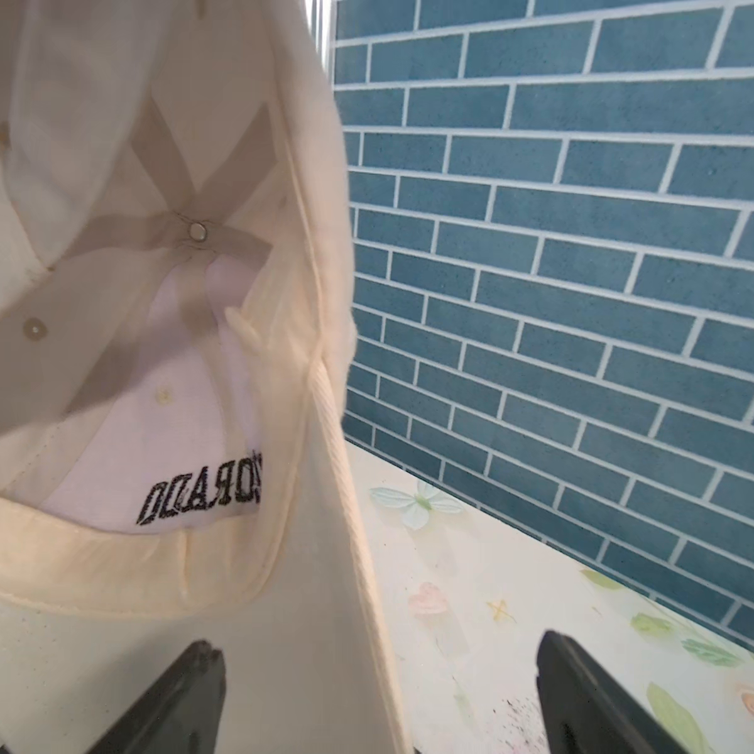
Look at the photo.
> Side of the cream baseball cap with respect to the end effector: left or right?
Left
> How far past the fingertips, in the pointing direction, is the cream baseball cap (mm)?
86 mm
